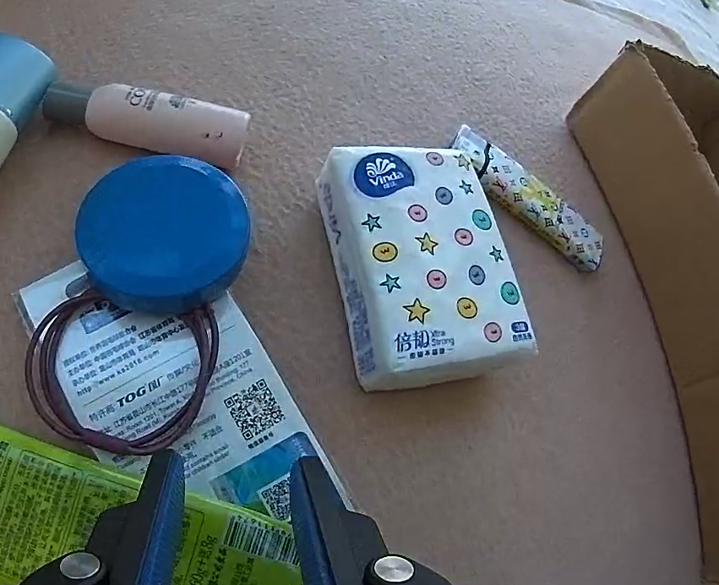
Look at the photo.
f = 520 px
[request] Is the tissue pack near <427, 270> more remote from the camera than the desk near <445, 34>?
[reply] No
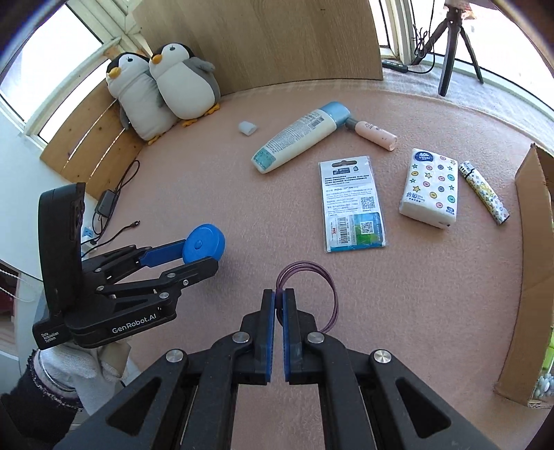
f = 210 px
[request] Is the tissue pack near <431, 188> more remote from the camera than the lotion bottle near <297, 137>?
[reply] No
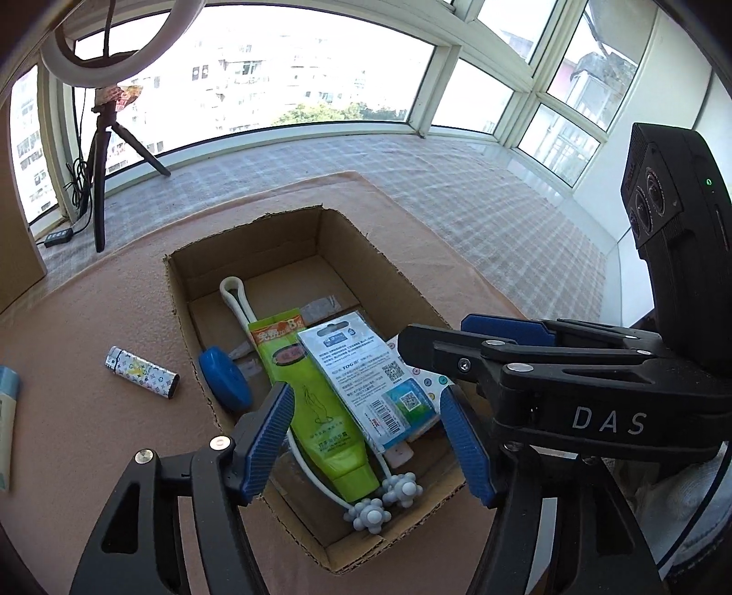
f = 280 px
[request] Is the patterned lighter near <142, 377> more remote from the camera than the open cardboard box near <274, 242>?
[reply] No
